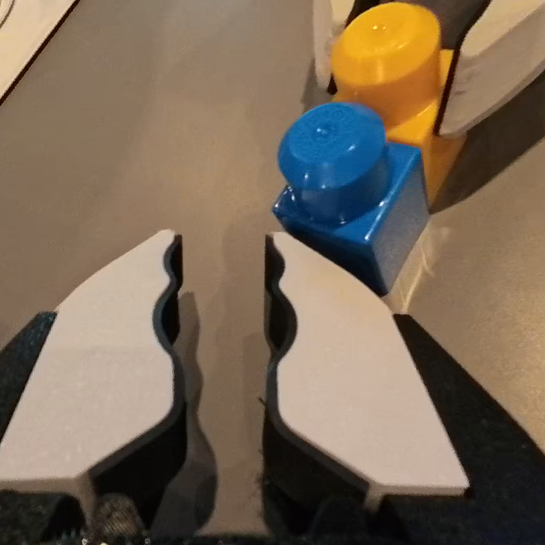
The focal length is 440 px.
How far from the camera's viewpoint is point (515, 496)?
0.217ft

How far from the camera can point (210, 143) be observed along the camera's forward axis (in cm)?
20.3

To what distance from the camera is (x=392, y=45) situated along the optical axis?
112 millimetres

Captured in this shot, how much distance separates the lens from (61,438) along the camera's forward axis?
0.065 metres

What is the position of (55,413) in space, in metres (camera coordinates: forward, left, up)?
(0.069, 0.036, -0.023)

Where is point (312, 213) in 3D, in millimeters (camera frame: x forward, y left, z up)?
(116, -10, 16)

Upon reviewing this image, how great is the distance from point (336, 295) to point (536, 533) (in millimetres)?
54

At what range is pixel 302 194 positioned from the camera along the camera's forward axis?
0.366 ft

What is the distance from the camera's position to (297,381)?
0.080m

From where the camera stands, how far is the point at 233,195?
186mm

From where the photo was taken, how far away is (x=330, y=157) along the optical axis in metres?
0.105

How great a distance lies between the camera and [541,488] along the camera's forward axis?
0.222 ft

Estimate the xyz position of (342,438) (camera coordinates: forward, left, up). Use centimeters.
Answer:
(7.1, -1.0, -2.6)
